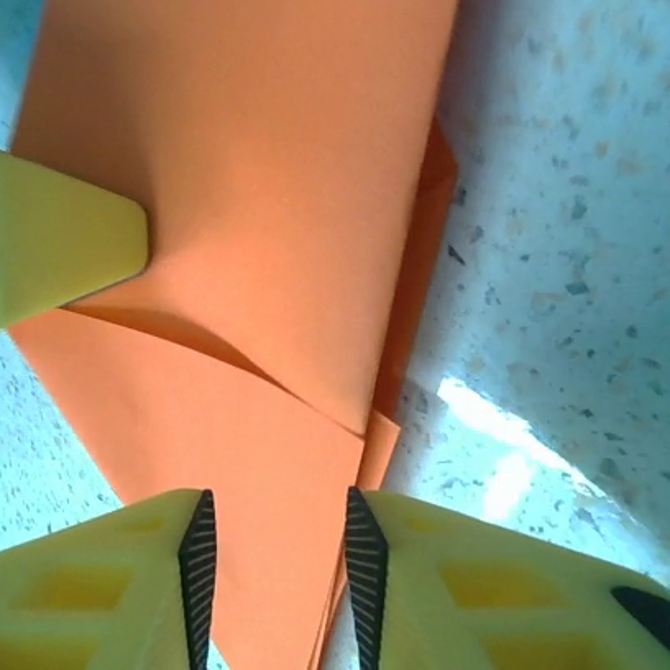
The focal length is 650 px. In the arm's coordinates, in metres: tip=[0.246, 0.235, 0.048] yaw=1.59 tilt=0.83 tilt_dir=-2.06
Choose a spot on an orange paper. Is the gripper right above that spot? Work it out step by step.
Orange paper: pixel (238, 61)
Where the gripper would land: (425, 451)
Offset right in the picture ~ -0.033 m
Offset up in the picture ~ 0.075 m
Picture right, in the arm's axes = (cos(yaw), sin(yaw)) = (cos(1.59), sin(1.59)) = (-0.019, 1.000)
Picture up, in the arm's axes = (-sin(yaw), cos(yaw)) = (-1.000, -0.019)
Move = offset right * picture right + offset up * picture up = -0.033 * (-0.019, 1.000) + 0.075 * (-1.000, -0.019) = (-0.074, -0.034) m
New position = tip + move = (0.246, 0.235) + (-0.074, -0.034) = (0.172, 0.201) m
Distance to move = sqrt((-0.074)**2 + (-0.034)**2) = 0.081 m
Lined up (within 0.02 m)? 0.081 >= 0.02, so no
